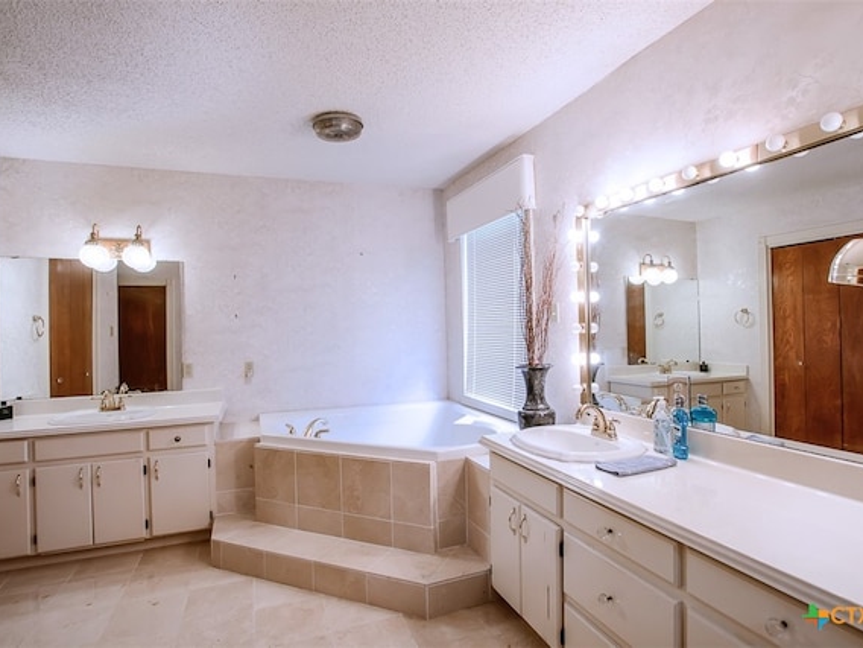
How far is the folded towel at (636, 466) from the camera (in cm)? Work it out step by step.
Endpoints: (599, 470), (673, 458)
Actual size ≈ 25.7 cm
Size in the image = √((673 - 599)² + (470 - 458)²) = 75 px
Focal length ≈ 470 px
Distance = focal length × actual size / size in the image = 470 × 25.7 / 75 = 161.1 cm
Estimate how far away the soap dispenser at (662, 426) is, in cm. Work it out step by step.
Endpoints: (662, 397), (663, 455)
Actual size ≈ 21.9 cm
Size in the image = √((663 - 662)² + (455 - 397)²) = 58 px
Distance = focal length × actual size / size in the image = 470 × 21.9 / 58 = 177.5 cm
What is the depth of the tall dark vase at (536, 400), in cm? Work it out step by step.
Endpoints: (536, 364), (536, 426)
Actual size ≈ 32.5 cm
Size in the image = 426 - 364 = 62 px
Distance = focal length × actual size / size in the image = 470 × 32.5 / 62 = 246.4 cm
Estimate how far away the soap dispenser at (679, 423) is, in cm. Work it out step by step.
Endpoints: (680, 394), (680, 460)
Actual size ≈ 23.8 cm
Size in the image = 460 - 394 = 66 px
Distance = focal length × actual size / size in the image = 470 × 23.8 / 66 = 169.5 cm
